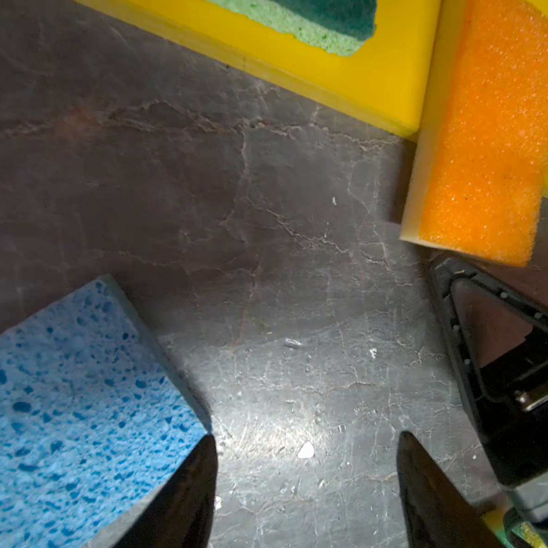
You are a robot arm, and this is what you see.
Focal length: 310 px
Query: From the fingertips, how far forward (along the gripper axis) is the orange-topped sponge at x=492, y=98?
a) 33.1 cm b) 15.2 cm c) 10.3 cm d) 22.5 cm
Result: c) 10.3 cm
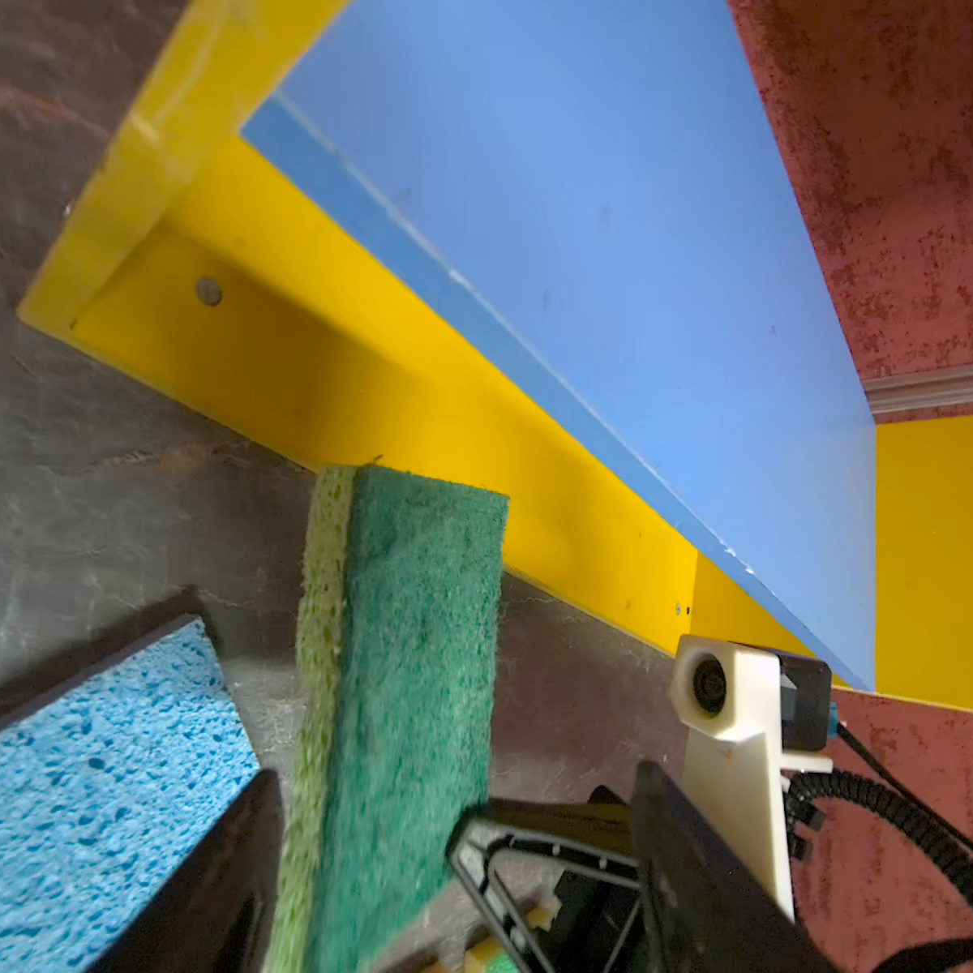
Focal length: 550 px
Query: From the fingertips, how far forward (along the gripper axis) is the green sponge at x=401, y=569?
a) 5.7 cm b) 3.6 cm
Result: a) 5.7 cm
